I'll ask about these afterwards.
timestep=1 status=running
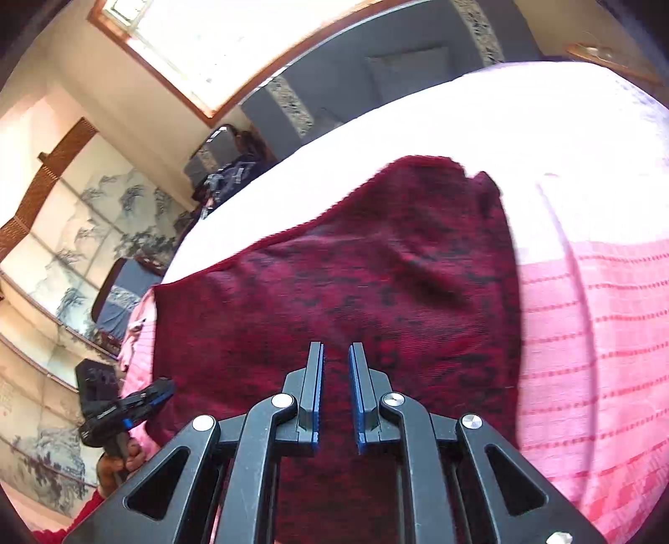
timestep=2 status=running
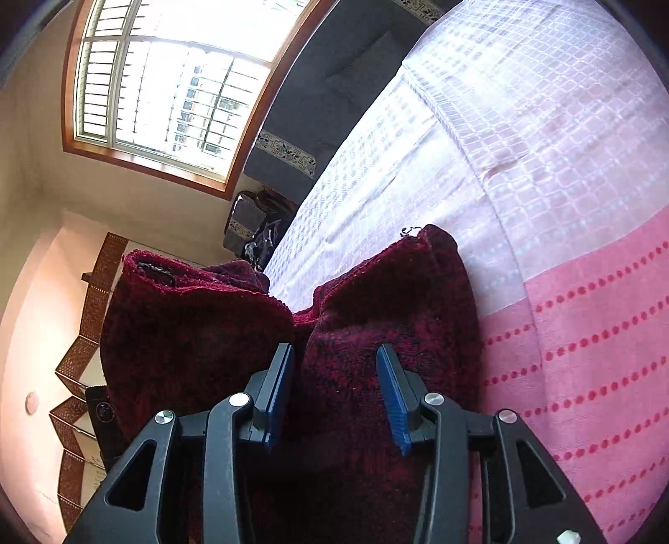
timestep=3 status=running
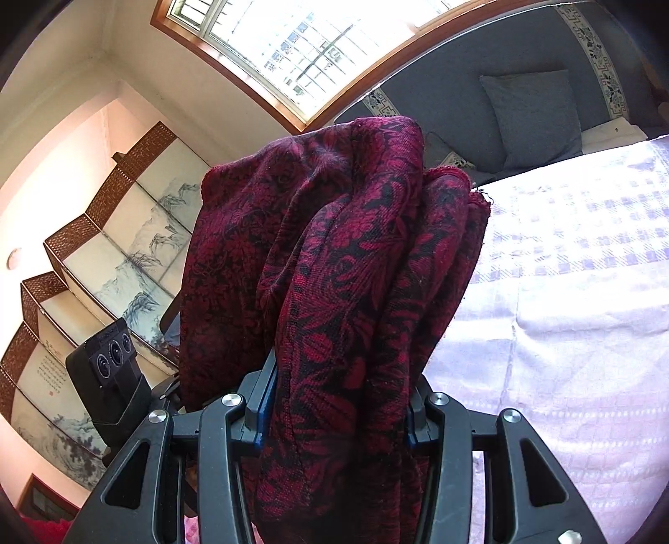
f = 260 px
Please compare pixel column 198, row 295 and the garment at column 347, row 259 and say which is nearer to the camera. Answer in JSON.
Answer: {"value": "garment at column 347, row 259"}
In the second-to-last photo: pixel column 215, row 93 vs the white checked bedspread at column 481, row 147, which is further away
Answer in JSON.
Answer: {"value": "pixel column 215, row 93"}
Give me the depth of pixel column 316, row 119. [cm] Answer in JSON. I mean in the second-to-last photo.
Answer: {"value_cm": 102.8}
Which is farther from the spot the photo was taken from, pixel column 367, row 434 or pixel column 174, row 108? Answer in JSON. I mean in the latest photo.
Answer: {"value": "pixel column 174, row 108"}
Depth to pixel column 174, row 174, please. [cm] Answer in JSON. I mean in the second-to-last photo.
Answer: {"value_cm": 145.9}
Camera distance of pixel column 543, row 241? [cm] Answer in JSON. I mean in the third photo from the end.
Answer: {"value_cm": 13.9}
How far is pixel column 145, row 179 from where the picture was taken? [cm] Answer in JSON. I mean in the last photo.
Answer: {"value_cm": 149.9}
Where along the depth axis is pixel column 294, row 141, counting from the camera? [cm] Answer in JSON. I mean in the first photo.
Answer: {"value_cm": 124.3}
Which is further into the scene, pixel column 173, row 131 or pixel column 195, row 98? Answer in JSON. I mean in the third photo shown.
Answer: {"value": "pixel column 173, row 131"}
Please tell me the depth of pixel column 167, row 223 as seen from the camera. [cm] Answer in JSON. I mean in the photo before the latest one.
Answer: {"value_cm": 174.6}
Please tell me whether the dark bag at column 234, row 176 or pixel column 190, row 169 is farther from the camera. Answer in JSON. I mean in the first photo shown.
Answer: {"value": "pixel column 190, row 169"}
